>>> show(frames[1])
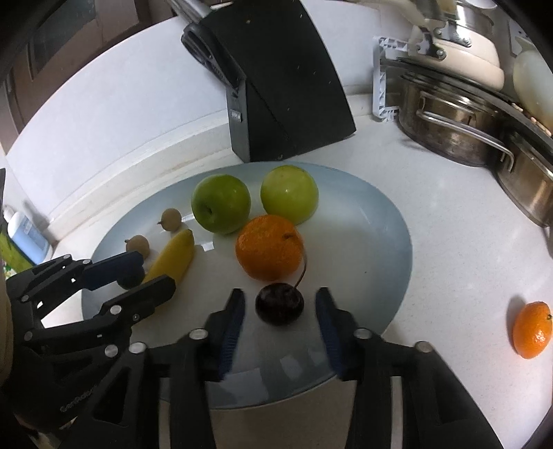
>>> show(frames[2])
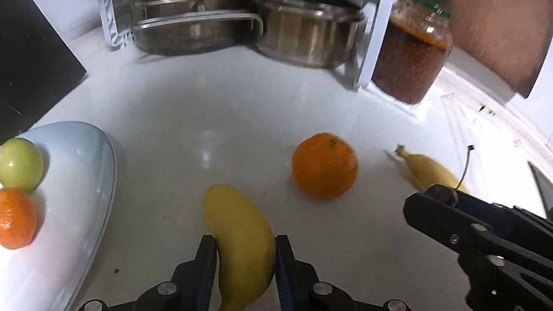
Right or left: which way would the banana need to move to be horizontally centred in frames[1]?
right
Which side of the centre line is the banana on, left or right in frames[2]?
right
